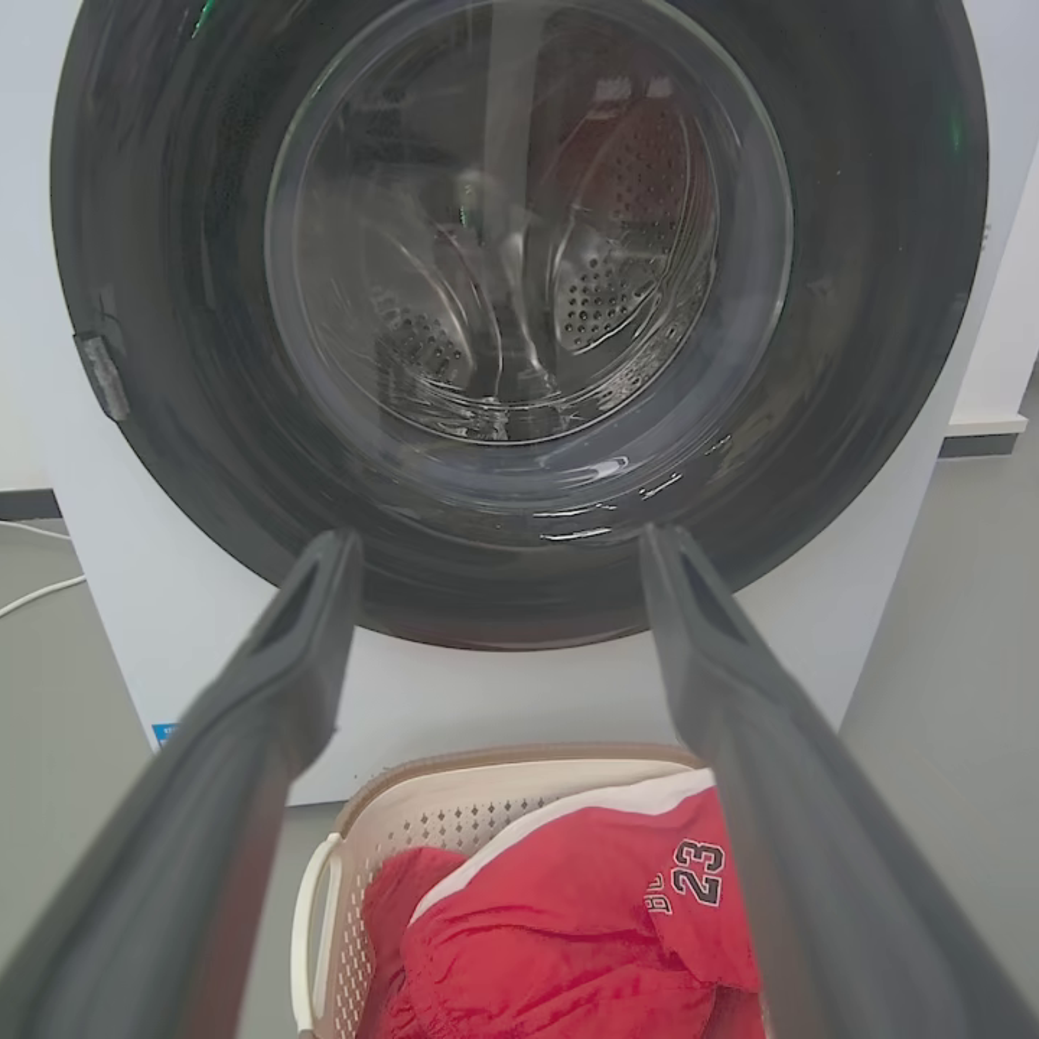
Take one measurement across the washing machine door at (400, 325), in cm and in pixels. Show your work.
True size ≈ 48.3 cm
Edges: (72, 325), (956, 325)
Apparent size = 956 − 72 = 884 px
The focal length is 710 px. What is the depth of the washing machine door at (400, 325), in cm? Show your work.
Depth = focal length × true size ÷ apparent size = 710 × 48.3 ÷ 884 = 38.8 cm
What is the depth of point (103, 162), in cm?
33.0
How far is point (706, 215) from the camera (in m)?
0.42
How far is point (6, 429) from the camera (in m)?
1.00
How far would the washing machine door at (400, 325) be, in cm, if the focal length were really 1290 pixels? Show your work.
Depth = focal length × true size ÷ apparent size = 1290 × 48.3 ÷ 884 = 70.5 cm
